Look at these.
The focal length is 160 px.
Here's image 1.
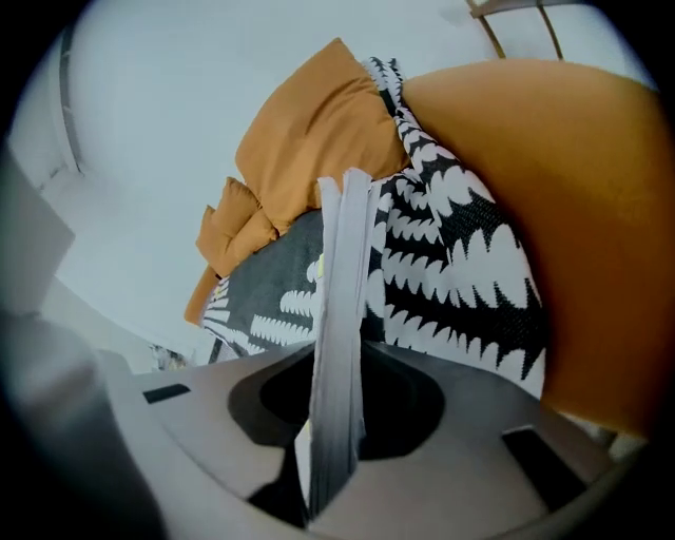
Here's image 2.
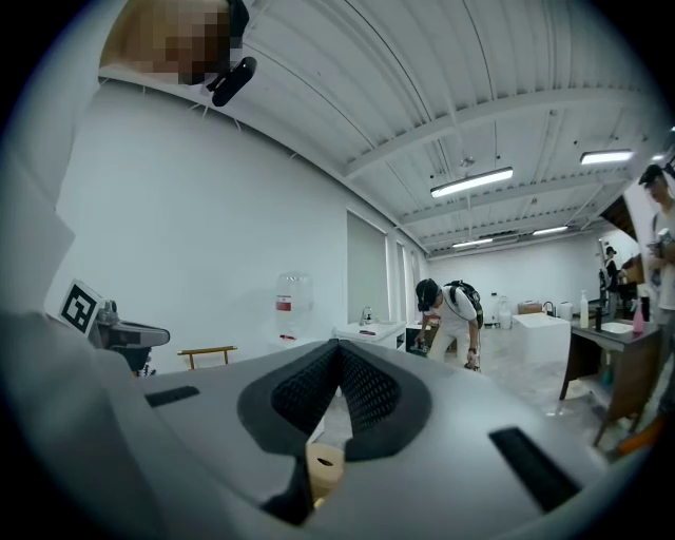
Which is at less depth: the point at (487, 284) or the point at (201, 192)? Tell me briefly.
The point at (201, 192), it seems.

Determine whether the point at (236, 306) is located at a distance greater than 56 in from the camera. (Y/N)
N

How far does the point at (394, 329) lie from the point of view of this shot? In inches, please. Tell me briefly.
Maybe 73.7 in.

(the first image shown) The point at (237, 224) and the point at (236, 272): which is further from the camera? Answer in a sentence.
The point at (236, 272) is more distant.

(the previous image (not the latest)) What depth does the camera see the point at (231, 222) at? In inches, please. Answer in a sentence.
That's 26.1 in.

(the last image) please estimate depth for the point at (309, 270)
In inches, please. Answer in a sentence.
The depth is 64.8 in.

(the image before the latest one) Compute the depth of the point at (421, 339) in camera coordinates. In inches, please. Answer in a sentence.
It's about 5.7 in away.

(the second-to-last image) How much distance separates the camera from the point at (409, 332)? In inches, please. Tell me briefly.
6.1 in.

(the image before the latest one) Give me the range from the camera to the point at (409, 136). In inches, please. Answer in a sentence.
That's 7.3 in.

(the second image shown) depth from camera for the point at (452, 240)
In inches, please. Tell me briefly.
About 162.3 in.

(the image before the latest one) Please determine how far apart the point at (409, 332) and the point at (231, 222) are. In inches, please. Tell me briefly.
Just about 32.6 in.

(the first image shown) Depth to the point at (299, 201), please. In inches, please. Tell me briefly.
About 17.2 in from the camera.

